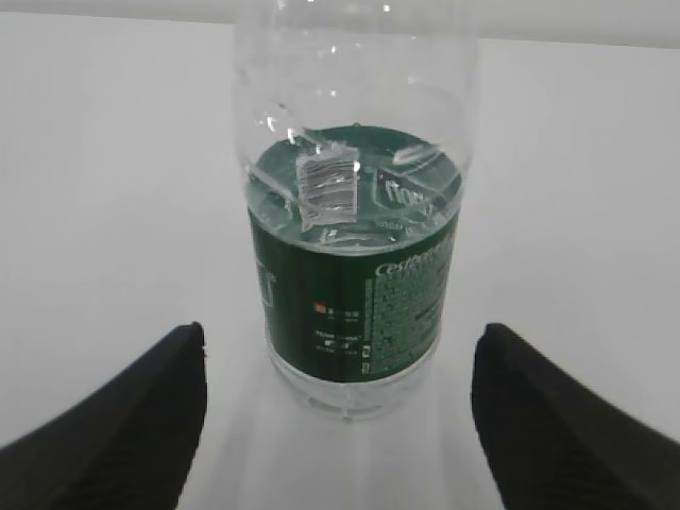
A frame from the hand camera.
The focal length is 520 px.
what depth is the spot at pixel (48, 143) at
about 11.6in

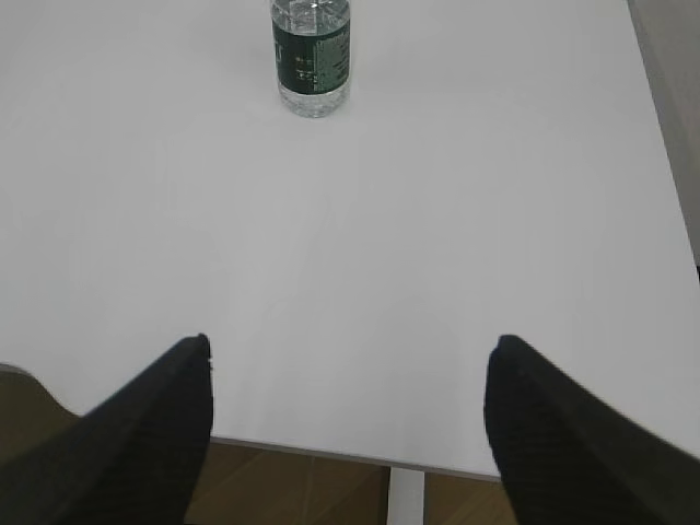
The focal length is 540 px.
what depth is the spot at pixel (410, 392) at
about 13.0in

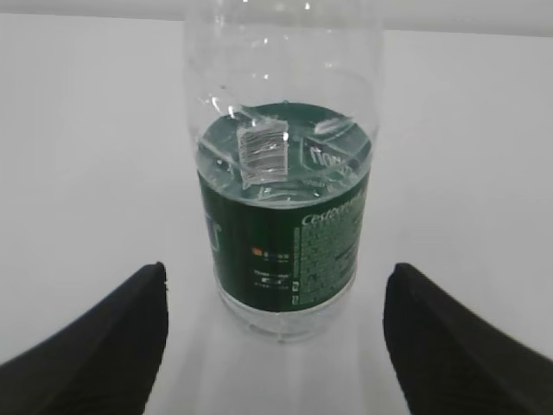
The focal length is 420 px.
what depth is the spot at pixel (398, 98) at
about 12.5in

